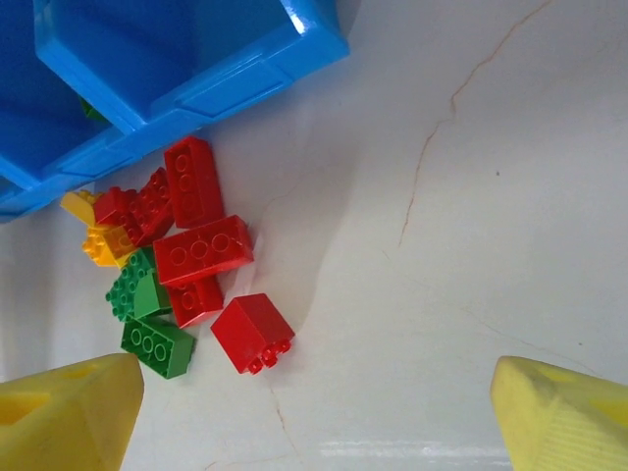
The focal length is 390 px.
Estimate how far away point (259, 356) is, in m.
0.243
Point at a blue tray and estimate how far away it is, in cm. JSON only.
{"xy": [167, 68], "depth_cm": 28.6}
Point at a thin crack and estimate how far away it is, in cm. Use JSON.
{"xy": [456, 93], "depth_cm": 21.1}
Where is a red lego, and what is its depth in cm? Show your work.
Pixel: (251, 331)
Endpoints: (225, 353), (279, 313)
Size in pixels = √((279 − 225)² + (353 − 313)²) = 67 px
Physical size ≈ 4.3 cm
Distance from the camera = focal length × physical size ÷ size in pixels = 390 × 4.3 ÷ 67 = 25.0 cm
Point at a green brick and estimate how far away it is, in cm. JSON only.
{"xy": [160, 343], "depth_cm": 29.9}
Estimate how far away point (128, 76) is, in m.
0.255
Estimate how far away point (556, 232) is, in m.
0.184
